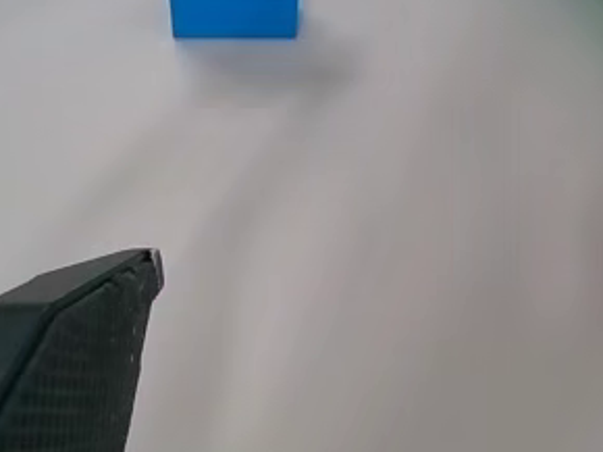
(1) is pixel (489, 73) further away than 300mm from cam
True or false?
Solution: False.
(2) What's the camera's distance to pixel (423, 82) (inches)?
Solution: 8.1in.
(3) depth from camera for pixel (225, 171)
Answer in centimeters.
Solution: 18.6cm.
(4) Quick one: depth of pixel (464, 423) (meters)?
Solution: 0.152m.
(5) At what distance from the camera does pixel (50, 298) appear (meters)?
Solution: 0.079m.
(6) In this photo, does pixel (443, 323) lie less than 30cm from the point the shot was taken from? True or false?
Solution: True.
